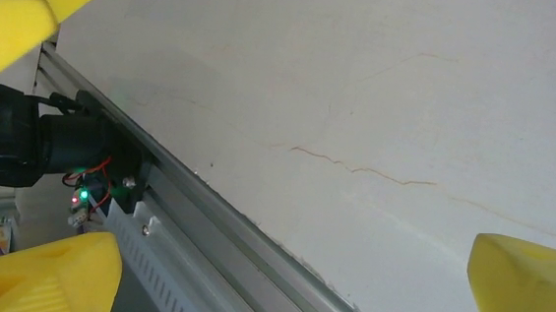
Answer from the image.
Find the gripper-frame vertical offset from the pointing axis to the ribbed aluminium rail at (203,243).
down by 16.1 cm
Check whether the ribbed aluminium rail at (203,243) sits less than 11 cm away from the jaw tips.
nope
